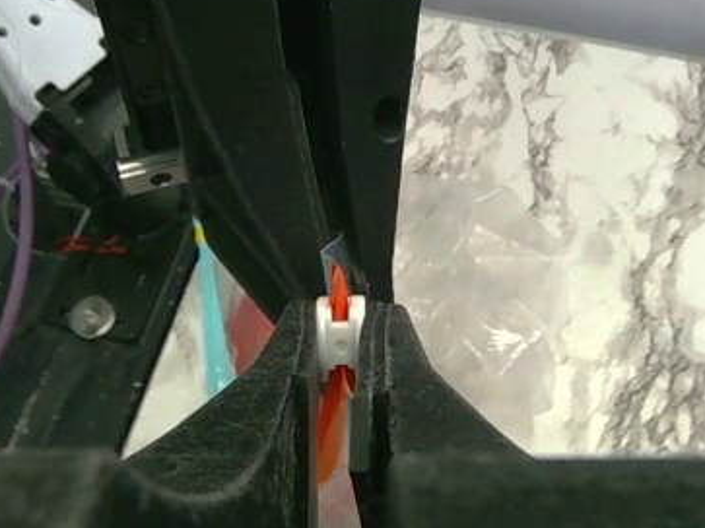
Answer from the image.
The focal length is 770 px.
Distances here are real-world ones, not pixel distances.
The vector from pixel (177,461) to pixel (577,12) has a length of 65.7 centimeters.
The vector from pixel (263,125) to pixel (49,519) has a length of 12.6 centimeters.
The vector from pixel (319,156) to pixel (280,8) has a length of 3.3 centimeters.
